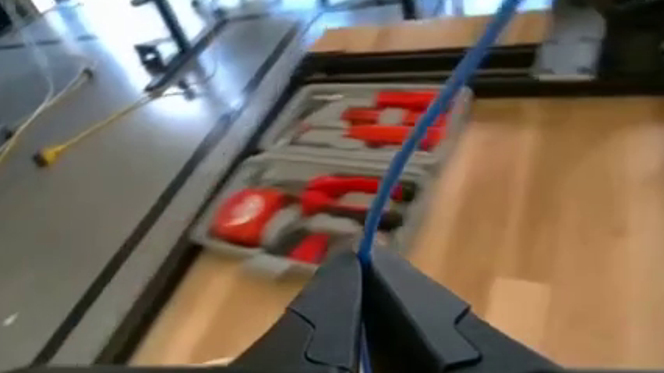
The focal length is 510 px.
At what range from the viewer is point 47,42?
152.37 inches

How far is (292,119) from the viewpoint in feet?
1.90

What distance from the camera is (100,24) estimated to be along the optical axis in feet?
12.49

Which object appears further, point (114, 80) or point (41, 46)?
point (41, 46)

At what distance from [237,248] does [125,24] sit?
12.215ft

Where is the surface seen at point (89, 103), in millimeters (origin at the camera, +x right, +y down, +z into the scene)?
(-1408, -479, 2845)

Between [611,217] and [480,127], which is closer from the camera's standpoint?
[611,217]

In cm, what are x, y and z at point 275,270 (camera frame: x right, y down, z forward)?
(-4.8, 7.0, 42.0)

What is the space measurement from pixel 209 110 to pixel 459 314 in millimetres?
2417

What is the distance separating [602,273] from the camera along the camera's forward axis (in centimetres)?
36.2

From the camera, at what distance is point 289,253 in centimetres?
43.7

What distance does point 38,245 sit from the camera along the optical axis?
1.97m

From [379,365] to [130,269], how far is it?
177.5 centimetres

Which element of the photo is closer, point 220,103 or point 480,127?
point 480,127

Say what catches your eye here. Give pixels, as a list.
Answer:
- strand [392, 174]
- cords [415, 134]

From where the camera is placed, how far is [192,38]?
3.02 metres

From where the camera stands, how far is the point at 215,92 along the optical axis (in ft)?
8.21

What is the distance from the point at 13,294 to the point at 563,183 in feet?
6.48
